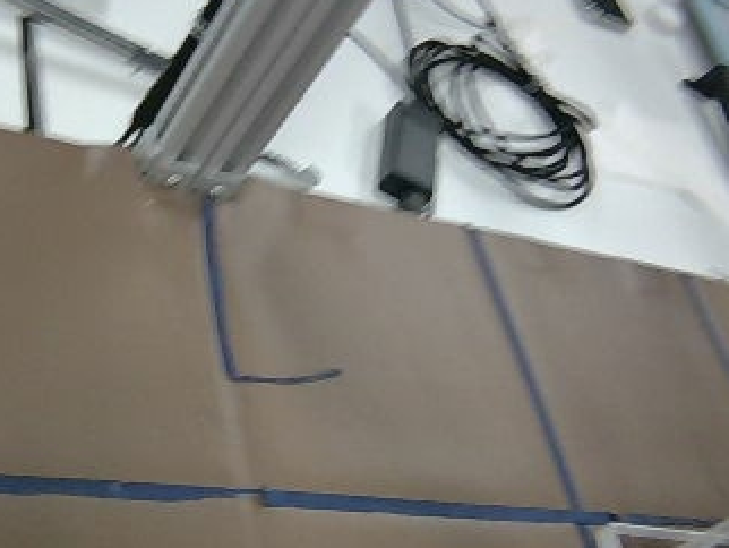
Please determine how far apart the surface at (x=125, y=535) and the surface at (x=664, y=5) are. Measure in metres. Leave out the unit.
1.320

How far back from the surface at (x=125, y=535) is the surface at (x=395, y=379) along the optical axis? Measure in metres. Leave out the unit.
0.177

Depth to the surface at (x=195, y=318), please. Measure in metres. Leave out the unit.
0.625

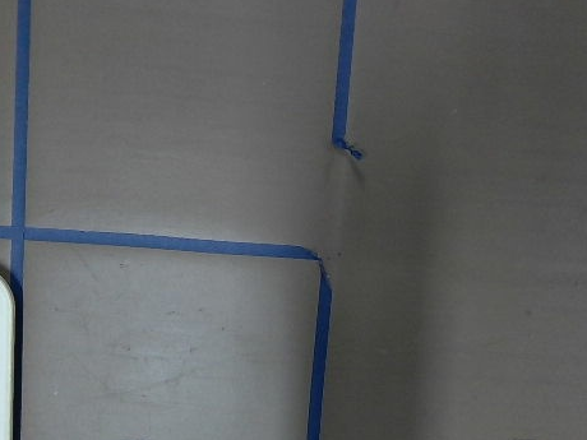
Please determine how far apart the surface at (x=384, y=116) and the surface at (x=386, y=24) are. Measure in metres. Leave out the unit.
0.067

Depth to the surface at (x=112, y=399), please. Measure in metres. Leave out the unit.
0.466

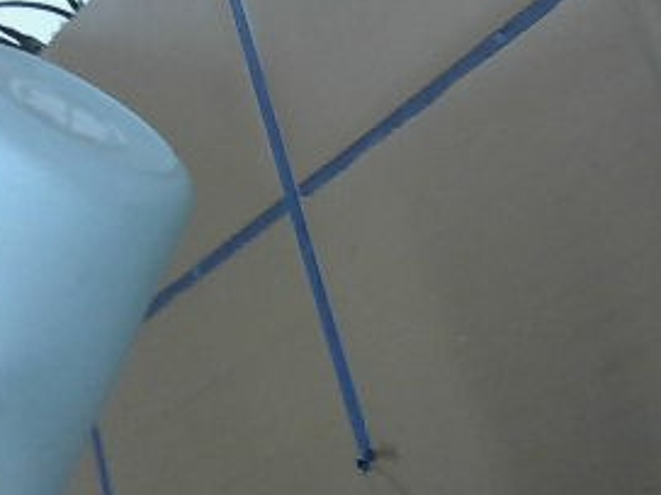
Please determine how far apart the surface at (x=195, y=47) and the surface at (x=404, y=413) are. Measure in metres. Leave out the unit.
0.289

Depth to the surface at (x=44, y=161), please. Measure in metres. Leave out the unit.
0.208

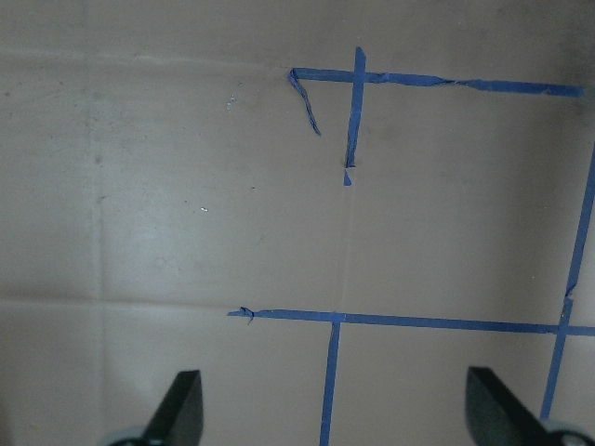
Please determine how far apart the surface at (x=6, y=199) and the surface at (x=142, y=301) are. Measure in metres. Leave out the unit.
0.166

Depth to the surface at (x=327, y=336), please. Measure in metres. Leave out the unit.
0.460

